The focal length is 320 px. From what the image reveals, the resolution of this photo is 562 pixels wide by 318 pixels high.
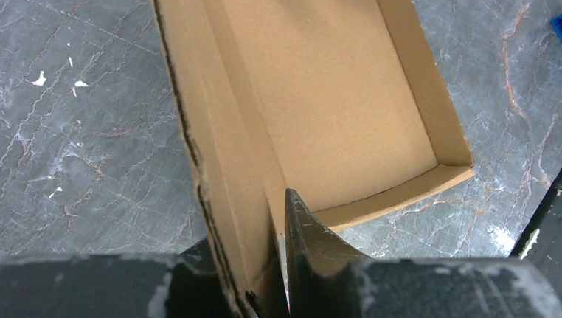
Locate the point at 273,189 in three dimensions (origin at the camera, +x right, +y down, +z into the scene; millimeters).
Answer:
(-5, 22, 228)

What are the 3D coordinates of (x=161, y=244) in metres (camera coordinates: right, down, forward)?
(-0.079, 0.057, 0.210)

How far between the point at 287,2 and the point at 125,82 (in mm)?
143

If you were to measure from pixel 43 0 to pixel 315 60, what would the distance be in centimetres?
20.2

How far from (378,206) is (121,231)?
0.600 feet

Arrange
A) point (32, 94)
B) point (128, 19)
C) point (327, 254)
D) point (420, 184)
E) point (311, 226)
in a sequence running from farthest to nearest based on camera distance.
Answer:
1. point (420, 184)
2. point (128, 19)
3. point (32, 94)
4. point (311, 226)
5. point (327, 254)

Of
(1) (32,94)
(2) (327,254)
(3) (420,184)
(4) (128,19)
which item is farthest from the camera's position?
(3) (420,184)

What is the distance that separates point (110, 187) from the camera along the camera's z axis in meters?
0.209

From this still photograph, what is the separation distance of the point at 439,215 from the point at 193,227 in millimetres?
192

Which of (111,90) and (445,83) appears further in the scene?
(445,83)

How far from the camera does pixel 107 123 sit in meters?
0.215

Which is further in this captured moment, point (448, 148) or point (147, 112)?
point (448, 148)

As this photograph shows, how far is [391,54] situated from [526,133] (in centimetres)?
14.2

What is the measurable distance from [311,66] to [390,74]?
0.073 m

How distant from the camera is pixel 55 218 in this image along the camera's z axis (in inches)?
7.85

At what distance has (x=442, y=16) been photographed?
0.290 metres

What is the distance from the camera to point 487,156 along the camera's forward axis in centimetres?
27.6

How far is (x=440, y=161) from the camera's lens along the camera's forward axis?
10.62 inches

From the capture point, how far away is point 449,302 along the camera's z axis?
0.031 metres

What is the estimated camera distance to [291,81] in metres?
0.253

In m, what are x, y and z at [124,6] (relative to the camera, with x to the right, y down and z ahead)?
(-0.115, -0.112, 0.230)

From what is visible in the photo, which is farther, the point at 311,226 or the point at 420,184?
the point at 420,184

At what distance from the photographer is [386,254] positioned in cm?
24.2
